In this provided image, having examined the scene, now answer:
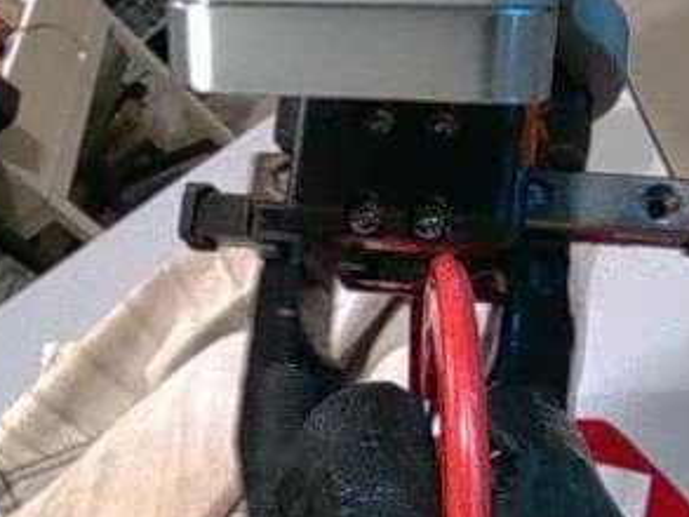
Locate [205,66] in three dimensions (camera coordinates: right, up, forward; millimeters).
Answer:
(-14, 20, 101)

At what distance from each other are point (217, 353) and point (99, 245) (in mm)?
295

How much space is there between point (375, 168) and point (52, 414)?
469 millimetres

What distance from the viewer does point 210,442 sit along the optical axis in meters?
0.478

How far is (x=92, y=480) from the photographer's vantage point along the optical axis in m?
0.516

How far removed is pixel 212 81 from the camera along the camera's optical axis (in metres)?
0.102

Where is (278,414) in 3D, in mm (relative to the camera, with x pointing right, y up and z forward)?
(-11, -25, 151)

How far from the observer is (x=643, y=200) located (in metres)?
0.148

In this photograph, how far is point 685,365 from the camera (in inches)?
15.03

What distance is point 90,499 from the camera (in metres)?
0.507

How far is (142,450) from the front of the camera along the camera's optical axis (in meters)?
0.503

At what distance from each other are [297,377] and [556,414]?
73mm

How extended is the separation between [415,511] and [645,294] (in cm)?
37.2

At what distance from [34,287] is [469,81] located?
0.778 meters

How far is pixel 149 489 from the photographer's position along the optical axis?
0.484 m

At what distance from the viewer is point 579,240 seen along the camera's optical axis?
156mm

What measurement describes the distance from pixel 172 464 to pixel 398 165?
37.2 cm

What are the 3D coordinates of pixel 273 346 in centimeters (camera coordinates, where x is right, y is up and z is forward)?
(-1.2, -1.5, 15.8)
